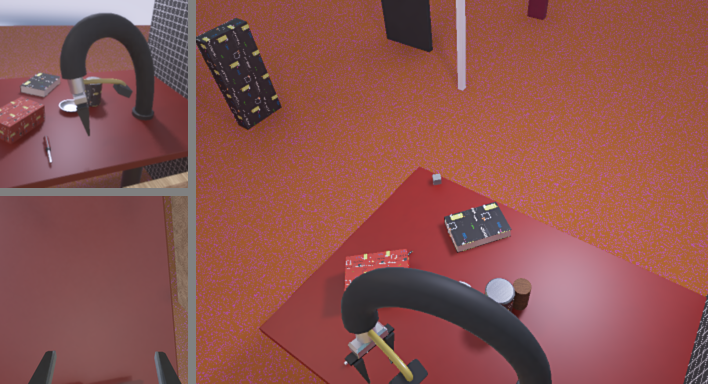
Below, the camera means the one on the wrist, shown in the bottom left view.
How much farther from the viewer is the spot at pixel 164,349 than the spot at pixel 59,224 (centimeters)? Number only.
5.7
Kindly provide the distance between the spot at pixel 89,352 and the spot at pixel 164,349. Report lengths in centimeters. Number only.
8.0
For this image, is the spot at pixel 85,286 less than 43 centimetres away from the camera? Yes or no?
Yes
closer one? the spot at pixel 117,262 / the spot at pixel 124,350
spot at pixel 117,262
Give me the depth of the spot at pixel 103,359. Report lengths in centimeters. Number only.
25.7
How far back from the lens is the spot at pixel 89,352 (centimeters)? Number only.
25.2
